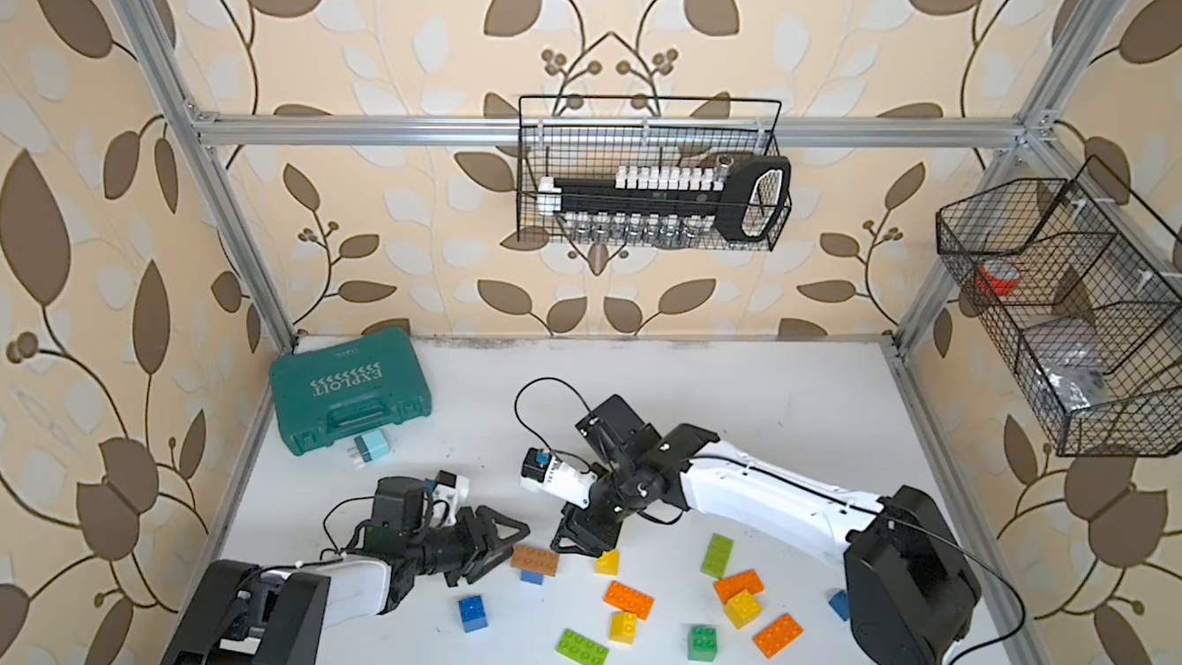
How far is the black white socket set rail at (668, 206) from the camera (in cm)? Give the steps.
Physical size: about 11.0 cm
Edge pixels: (665, 166), (670, 246)
Size in pixels = sqrt((670 - 665)^2 + (246 - 166)^2) = 80 px
Focal length: about 650 px
Depth = focal length * physical size / size in pixels = 650 * 11.0 / 80 = 89.4 cm
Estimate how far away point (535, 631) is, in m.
0.890
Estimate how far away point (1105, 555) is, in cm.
83.0
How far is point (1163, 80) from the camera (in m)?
0.739
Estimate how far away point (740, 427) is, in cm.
110.0
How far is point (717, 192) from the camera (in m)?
0.843
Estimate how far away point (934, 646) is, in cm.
49.3
